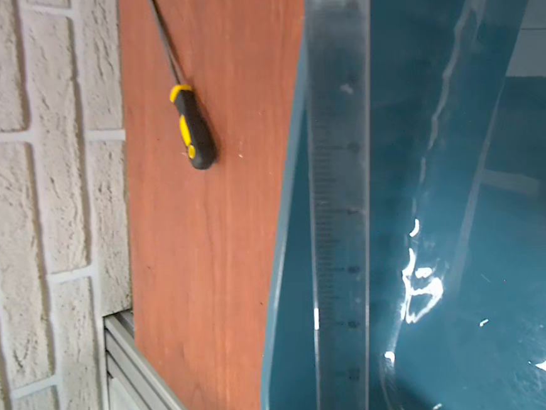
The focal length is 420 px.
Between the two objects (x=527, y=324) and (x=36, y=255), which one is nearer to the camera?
(x=527, y=324)

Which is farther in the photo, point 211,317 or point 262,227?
point 211,317

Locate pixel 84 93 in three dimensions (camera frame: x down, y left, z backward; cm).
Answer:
(-10.8, 18.9, -49.1)

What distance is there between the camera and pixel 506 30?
13.4cm

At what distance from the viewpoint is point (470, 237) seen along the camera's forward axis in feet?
0.496

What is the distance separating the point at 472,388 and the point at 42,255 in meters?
0.468

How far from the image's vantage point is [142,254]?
0.435m

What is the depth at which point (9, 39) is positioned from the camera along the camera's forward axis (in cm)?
44.4

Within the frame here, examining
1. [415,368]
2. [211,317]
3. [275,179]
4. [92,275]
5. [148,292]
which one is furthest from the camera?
[92,275]

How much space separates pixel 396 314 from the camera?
0.184 meters

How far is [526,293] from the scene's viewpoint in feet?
0.447

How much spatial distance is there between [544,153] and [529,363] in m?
0.070

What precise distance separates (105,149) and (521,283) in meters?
0.466

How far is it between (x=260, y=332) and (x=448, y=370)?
0.145 metres

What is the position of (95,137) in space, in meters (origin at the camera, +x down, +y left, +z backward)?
(-0.067, 0.185, -0.504)

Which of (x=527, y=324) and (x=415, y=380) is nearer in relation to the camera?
(x=527, y=324)

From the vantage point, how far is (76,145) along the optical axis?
49.4cm

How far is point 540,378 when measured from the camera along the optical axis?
13.5cm

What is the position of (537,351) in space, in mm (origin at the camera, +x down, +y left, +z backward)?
(49, -94, -135)

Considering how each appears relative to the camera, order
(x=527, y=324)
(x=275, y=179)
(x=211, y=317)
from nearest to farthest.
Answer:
(x=527, y=324) < (x=275, y=179) < (x=211, y=317)

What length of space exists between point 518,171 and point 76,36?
0.465 meters

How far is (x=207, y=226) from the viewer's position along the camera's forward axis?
0.327 meters

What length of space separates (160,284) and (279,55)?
0.808 ft
